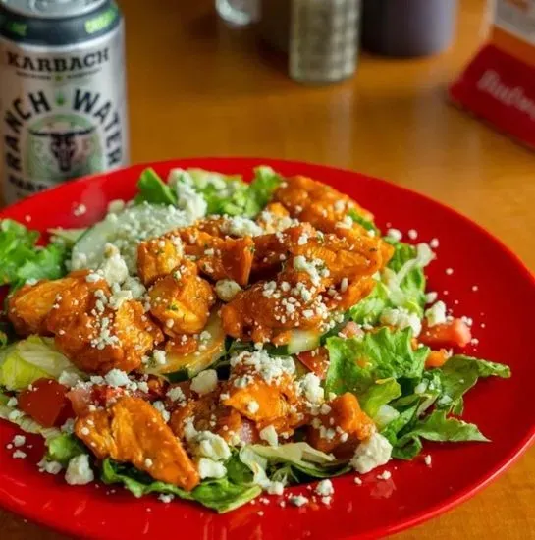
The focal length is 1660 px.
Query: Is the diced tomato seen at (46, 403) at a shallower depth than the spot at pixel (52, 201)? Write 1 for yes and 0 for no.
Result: 1
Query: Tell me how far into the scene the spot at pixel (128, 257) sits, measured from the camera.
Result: Approx. 73.5 cm
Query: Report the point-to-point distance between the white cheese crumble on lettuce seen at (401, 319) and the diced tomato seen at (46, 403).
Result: Approx. 16.0 cm
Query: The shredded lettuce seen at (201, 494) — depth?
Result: Approx. 63.4 cm
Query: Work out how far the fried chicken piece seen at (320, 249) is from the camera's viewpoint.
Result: Approx. 69.8 cm
